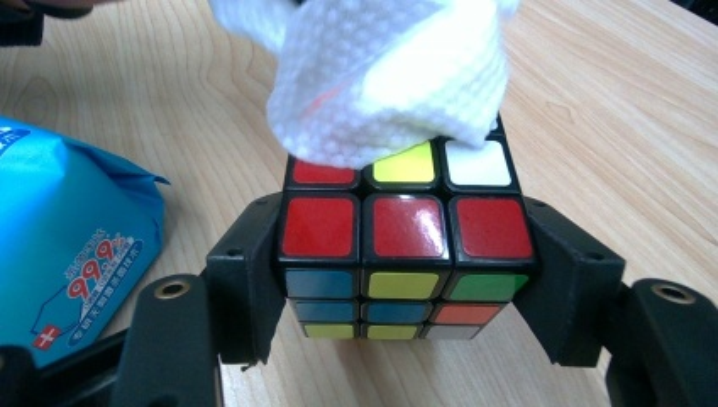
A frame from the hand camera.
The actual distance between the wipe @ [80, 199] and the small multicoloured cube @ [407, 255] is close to 0.106 metres.
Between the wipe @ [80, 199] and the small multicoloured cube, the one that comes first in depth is the small multicoloured cube.
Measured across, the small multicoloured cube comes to 0.048 metres.
